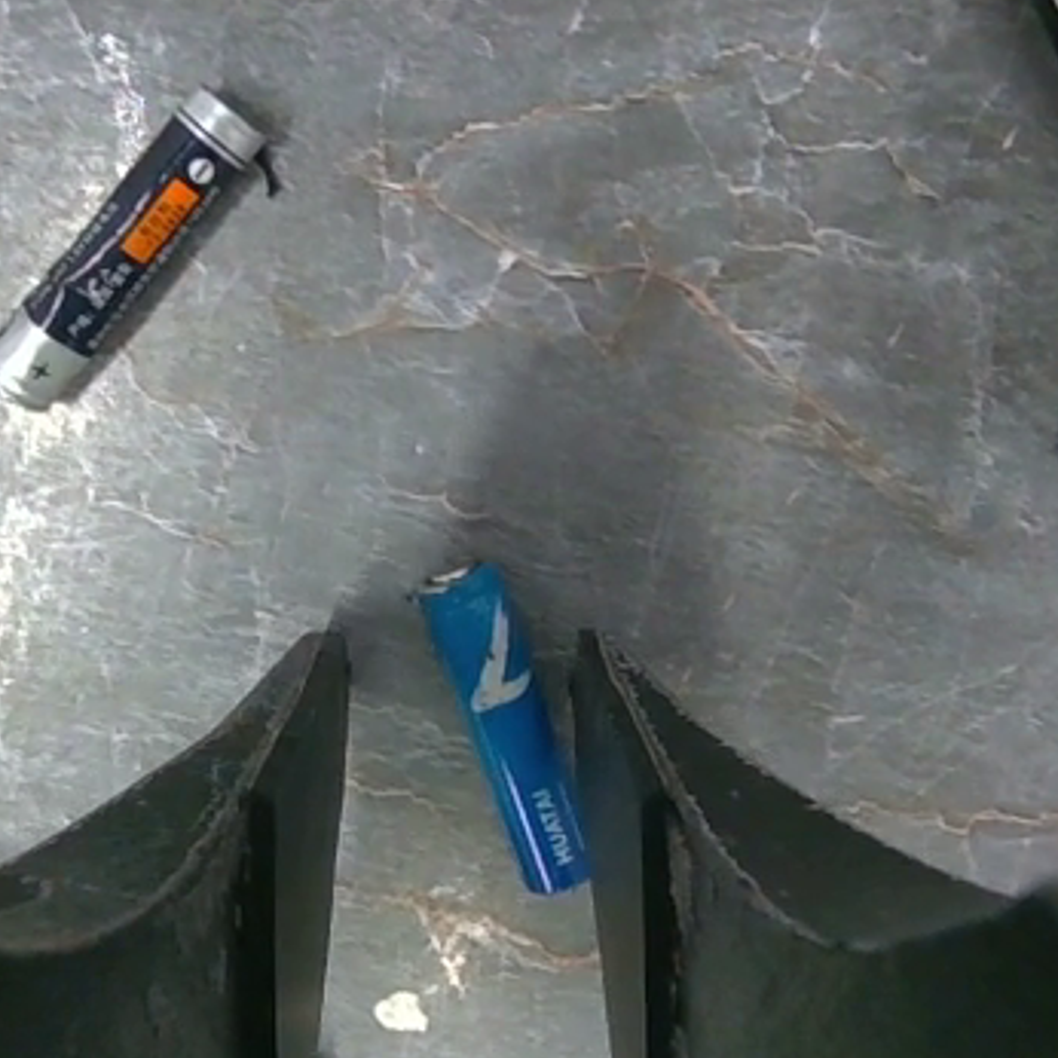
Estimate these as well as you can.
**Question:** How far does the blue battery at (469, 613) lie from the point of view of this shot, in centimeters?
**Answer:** 14.4

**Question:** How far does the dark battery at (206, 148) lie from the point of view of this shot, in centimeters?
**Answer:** 13.2

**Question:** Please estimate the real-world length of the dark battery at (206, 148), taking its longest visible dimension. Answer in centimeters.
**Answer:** 4.2

